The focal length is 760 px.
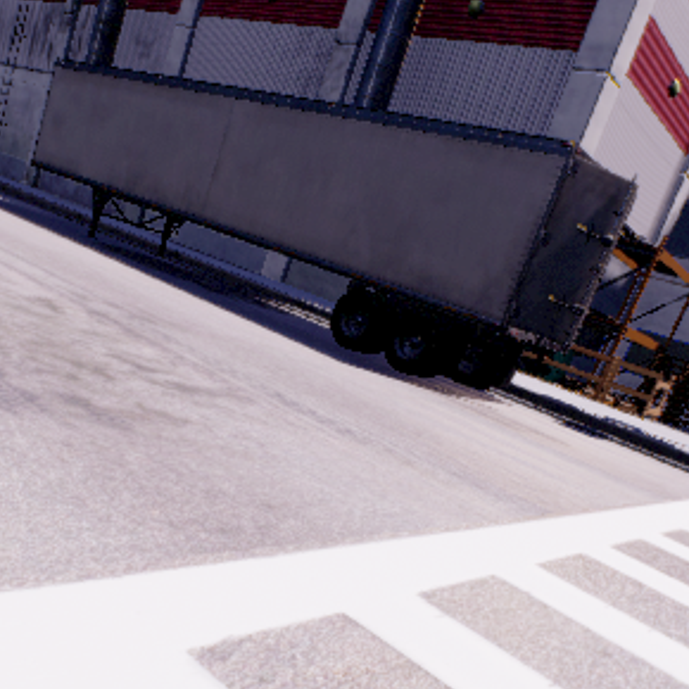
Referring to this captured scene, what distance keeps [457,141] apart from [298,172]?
3.40m

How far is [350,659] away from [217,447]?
2238 mm

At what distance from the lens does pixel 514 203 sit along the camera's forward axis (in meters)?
12.1

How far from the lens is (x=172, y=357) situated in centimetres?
703

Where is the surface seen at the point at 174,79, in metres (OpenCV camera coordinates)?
(-3.87, -5.82, 17.76)

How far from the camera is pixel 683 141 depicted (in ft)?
84.0

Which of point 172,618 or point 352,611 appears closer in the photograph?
point 172,618

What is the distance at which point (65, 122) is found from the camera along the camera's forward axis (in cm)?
2040

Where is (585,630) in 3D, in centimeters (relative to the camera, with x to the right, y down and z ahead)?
(118, 142, 366)

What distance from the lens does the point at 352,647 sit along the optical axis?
2.65 metres

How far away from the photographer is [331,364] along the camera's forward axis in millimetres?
10620

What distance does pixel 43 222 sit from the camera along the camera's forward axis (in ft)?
62.3

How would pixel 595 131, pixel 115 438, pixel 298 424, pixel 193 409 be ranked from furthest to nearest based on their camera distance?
pixel 595 131 > pixel 298 424 > pixel 193 409 > pixel 115 438

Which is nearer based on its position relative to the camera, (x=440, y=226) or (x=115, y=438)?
(x=115, y=438)

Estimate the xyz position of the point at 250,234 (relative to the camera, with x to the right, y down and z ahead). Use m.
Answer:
(-1.92, -2.12, 15.53)

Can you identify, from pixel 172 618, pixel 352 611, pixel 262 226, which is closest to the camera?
pixel 172 618

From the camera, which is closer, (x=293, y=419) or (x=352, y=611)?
(x=352, y=611)

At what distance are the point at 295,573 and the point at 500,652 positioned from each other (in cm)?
91

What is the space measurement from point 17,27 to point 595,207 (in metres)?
34.0

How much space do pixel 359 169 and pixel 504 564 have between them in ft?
35.0

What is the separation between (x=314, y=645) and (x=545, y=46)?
21026mm

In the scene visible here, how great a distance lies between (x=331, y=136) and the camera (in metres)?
14.6

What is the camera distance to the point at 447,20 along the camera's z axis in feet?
75.2
